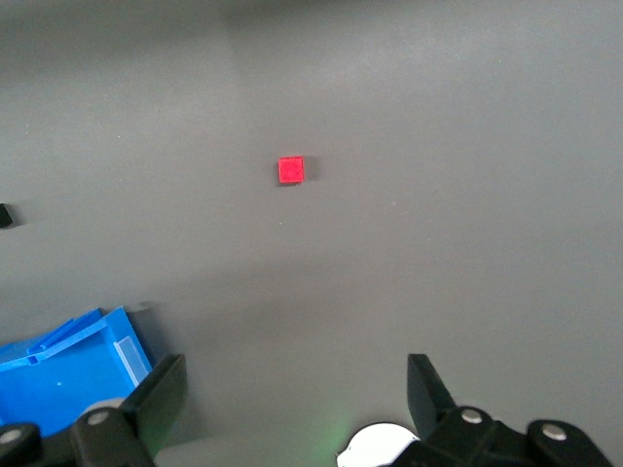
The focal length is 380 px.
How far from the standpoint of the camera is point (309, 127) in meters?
0.591

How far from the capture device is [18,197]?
63.0 centimetres

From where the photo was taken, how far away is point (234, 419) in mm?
748

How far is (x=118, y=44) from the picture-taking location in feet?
1.844

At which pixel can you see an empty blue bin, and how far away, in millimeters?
(67, 360), 703 millimeters

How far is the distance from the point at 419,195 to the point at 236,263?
330 millimetres

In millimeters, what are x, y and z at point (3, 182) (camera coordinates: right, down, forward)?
(-519, -88, 624)

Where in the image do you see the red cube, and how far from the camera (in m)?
[289,169], 0.578 m

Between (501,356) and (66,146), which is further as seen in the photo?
(501,356)

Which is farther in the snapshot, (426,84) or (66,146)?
(66,146)

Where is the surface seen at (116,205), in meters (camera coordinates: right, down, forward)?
(-0.333, -0.049, 0.631)

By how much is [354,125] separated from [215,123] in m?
0.218

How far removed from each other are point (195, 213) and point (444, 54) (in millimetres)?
463

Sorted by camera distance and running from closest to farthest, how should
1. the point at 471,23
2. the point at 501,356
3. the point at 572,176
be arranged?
1. the point at 471,23
2. the point at 572,176
3. the point at 501,356

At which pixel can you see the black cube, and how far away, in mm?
(5, 214), 635 mm

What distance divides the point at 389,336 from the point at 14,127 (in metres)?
0.721

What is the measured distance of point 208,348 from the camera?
70.4cm

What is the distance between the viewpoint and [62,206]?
63.3cm

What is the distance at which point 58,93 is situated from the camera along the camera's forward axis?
583 mm

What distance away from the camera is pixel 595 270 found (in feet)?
2.116
